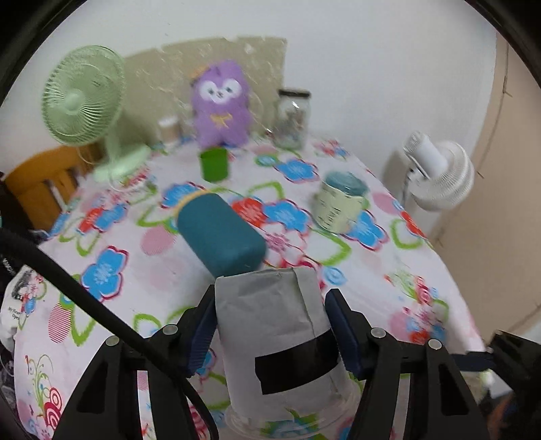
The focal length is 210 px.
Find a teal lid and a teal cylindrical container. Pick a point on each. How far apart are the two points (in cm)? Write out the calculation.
Teal lid: pixel (346, 182), depth: about 23.9 cm
Teal cylindrical container: pixel (224, 242), depth: about 19.2 cm
Offset in the image plane: about 15.4 cm
Depth offset = 23.9 - 19.2 = 4.7 cm
Distance = sqrt(offset in the image plane^2 + depth offset^2) = sqrt(15.4^2 + 4.7^2) = 16.1 cm
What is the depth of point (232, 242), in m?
0.192
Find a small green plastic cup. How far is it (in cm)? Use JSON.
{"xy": [215, 167], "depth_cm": 33.1}
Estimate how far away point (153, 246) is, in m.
0.246
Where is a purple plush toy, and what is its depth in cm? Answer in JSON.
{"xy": [220, 92], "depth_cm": 37.7}
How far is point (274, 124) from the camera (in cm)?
43.0
